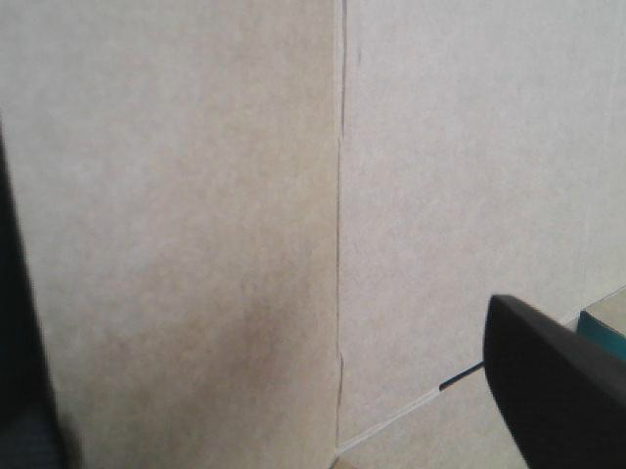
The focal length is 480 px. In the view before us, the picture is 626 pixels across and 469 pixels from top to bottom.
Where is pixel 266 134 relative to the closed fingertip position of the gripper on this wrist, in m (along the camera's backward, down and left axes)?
(-0.023, -0.054, 0.014)

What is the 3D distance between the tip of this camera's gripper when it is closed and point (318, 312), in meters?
0.05

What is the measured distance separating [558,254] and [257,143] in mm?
201

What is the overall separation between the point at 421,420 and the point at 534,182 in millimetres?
125

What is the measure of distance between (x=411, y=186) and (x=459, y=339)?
0.291 feet

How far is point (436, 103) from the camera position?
0.18m

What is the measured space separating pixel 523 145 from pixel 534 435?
0.15 meters

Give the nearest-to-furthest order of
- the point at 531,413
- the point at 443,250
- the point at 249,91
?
1. the point at 531,413
2. the point at 249,91
3. the point at 443,250

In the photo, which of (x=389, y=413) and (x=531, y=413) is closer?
(x=531, y=413)

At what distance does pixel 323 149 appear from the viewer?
0.16 m

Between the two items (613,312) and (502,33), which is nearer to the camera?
(502,33)

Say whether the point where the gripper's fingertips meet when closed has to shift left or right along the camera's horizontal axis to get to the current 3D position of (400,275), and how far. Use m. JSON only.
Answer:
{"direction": "right", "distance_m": 0.035}

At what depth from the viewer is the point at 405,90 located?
0.569ft

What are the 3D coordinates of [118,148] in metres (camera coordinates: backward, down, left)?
(-0.112, -0.014, 0.044)

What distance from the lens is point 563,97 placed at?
0.764 feet

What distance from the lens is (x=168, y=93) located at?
0.12 meters

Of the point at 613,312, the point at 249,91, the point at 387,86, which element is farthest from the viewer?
the point at 613,312

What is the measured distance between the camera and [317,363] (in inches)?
7.05

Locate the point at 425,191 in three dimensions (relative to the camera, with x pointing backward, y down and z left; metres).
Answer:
(-0.192, -0.008, -0.046)

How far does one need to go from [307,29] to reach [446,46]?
2.46 inches

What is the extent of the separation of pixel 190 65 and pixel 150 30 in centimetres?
1.3

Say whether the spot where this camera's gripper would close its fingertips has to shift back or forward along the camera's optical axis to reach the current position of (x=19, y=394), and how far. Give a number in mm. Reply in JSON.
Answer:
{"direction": "back", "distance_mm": 40}

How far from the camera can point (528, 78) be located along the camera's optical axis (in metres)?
0.21

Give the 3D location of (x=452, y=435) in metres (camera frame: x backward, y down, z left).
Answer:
(-0.245, 0.113, -0.072)

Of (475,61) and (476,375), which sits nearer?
(475,61)

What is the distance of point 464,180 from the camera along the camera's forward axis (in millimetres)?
204

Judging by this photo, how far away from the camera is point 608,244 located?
11.79 inches
